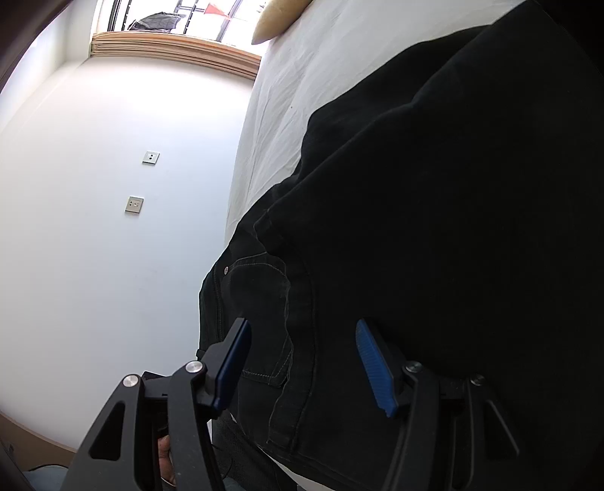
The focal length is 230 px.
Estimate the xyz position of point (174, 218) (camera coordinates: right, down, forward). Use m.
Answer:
(-0.705, -0.240, 1.115)

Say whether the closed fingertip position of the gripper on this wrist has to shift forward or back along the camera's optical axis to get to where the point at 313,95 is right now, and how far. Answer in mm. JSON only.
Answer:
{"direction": "forward", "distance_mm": 96}

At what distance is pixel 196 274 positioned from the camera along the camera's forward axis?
1113 mm

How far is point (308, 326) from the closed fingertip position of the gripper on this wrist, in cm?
2.1

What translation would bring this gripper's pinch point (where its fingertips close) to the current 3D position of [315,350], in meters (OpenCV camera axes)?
(0.007, 0.021, 0.015)

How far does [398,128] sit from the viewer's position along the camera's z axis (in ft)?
0.30

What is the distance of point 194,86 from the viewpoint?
1380 millimetres

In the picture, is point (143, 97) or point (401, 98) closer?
point (401, 98)

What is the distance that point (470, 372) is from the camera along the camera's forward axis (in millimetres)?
75

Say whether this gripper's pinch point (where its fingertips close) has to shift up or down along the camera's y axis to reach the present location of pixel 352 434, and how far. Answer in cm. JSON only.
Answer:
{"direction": "down", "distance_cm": 7.2}

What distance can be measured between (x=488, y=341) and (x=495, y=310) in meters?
0.01

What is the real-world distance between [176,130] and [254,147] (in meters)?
1.34

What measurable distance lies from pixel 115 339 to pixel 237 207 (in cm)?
102.4

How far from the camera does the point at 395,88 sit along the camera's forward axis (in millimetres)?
107

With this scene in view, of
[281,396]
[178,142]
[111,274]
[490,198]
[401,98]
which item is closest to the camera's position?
[490,198]

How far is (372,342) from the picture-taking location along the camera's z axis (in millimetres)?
98

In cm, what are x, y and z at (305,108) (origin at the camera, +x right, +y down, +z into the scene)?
(0.2, -18.3, 23.5)

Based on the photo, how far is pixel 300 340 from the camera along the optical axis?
0.15 metres

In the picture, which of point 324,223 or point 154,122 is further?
point 154,122

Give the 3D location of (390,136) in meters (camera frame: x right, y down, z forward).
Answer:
(0.042, -0.060, 0.095)

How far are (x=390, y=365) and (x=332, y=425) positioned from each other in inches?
3.25

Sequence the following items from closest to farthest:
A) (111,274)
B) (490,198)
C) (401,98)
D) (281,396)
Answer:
(490,198), (401,98), (281,396), (111,274)

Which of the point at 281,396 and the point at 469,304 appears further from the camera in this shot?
the point at 281,396

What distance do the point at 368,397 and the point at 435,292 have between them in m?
0.07

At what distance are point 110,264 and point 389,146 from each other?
1286 mm

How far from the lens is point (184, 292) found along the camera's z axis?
1063 mm

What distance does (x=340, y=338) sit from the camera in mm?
132
